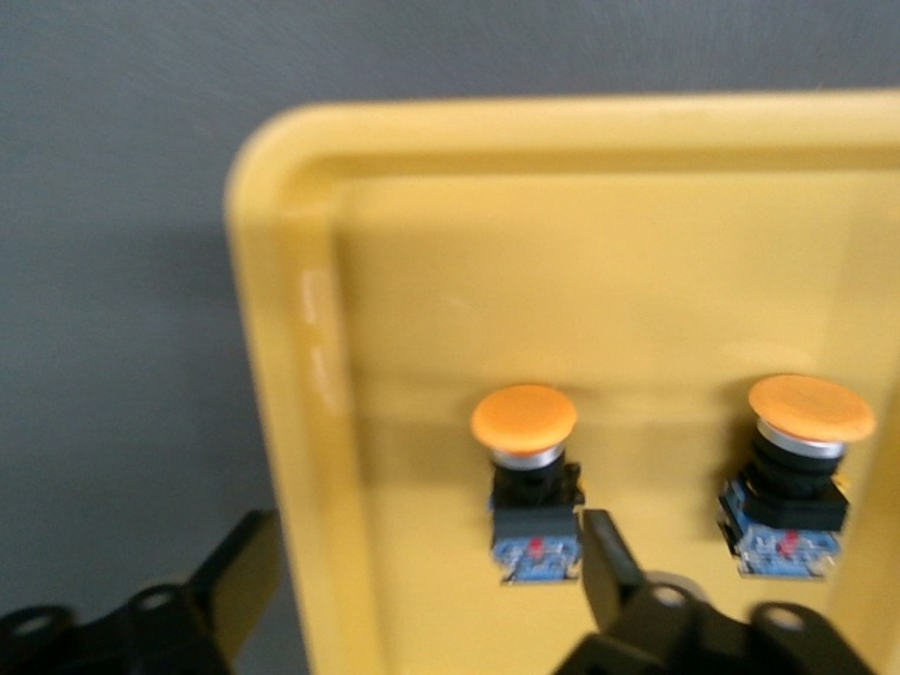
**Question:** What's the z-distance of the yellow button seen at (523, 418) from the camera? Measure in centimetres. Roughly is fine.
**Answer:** about 20 cm

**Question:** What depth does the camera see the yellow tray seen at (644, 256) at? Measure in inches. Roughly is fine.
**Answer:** about 8 in

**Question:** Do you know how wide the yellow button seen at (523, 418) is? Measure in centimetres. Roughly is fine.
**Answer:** about 4 cm

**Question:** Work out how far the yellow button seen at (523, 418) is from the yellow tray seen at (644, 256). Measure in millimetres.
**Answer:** about 73 mm

